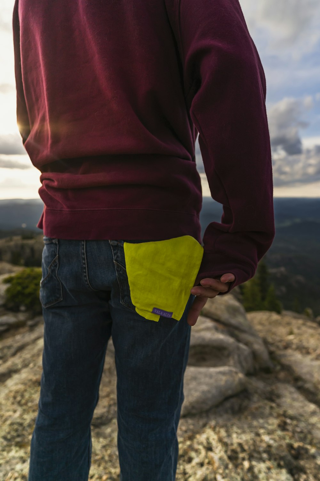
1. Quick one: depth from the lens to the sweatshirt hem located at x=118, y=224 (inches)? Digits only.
28.0
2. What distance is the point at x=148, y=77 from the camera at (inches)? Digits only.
27.0
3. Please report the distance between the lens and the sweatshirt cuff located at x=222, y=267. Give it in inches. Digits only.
27.7
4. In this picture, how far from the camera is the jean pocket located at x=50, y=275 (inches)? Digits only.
31.3
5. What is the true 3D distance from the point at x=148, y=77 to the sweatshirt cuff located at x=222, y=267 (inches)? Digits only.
16.5
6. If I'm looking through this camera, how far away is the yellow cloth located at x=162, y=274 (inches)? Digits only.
28.6
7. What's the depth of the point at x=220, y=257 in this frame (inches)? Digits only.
28.3
